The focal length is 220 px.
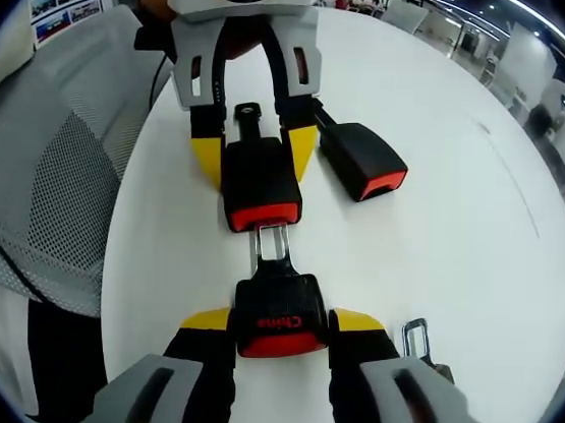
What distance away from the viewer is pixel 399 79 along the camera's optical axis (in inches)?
13.05

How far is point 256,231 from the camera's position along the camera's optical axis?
14.6cm

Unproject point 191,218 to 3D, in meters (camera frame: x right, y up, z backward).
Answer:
(-0.070, -0.005, -0.157)

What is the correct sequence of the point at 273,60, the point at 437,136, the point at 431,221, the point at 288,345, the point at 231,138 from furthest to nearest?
1. the point at 437,136
2. the point at 231,138
3. the point at 431,221
4. the point at 273,60
5. the point at 288,345

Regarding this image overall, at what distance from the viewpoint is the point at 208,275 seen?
0.14 meters

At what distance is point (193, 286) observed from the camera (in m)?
0.13

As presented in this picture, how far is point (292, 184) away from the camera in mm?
143

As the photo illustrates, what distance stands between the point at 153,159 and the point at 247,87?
0.531 ft

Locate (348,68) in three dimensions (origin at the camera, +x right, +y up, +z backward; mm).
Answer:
(127, 270, -330)

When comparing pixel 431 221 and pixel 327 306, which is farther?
pixel 431 221

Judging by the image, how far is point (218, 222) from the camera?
0.16 metres

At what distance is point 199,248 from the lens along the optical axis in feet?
0.47

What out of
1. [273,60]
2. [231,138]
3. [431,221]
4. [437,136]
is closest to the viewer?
[273,60]

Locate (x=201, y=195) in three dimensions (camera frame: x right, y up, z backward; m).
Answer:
(-0.066, 0.013, -0.168)

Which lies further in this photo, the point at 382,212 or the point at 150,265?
the point at 382,212

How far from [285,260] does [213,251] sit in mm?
51

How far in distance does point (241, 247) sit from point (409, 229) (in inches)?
5.47

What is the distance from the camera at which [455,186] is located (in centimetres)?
19.6

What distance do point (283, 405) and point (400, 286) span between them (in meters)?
0.12

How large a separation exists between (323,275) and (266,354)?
0.214ft

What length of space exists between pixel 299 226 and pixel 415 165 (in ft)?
0.52

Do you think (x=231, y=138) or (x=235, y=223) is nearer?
(x=235, y=223)

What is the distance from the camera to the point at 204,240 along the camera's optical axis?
0.15 m
